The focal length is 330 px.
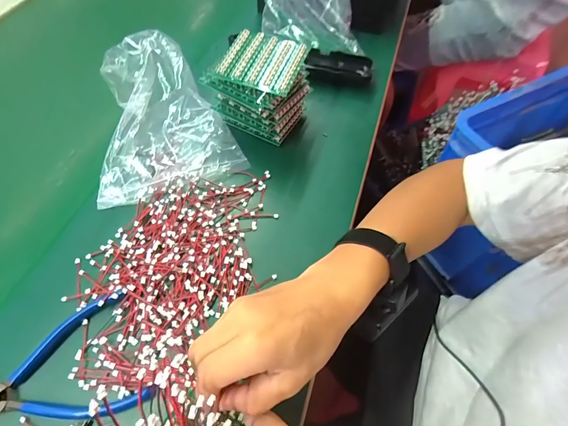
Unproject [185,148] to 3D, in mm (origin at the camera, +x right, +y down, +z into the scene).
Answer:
(-127, -83, 428)

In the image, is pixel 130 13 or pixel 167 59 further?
pixel 130 13

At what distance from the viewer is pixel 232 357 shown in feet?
0.678

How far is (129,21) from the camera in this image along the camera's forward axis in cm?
120.2

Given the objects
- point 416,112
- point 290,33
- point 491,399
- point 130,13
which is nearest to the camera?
point 491,399

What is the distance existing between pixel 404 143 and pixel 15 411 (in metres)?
0.889

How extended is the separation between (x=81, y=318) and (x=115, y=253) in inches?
2.68

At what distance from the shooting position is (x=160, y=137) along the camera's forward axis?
0.421m

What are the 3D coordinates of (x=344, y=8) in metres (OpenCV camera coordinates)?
(0.097, -0.329, 0.529)

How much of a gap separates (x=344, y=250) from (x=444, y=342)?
9.75 inches

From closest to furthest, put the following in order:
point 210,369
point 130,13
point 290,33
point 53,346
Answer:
1. point 210,369
2. point 53,346
3. point 290,33
4. point 130,13

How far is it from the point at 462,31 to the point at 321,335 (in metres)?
1.062

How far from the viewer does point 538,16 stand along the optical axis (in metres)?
0.888

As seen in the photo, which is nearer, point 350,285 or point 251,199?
point 350,285

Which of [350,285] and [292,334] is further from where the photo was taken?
[350,285]

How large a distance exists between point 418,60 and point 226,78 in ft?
2.913

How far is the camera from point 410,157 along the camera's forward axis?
87.7 cm

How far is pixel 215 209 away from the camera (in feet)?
1.268

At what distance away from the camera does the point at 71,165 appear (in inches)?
36.59

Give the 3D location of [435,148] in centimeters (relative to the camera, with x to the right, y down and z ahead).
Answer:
(37.8, -16.0, 81.9)

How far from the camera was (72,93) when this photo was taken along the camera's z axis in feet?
2.986

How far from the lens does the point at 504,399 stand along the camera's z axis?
31.7cm

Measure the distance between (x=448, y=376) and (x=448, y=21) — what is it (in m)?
0.956
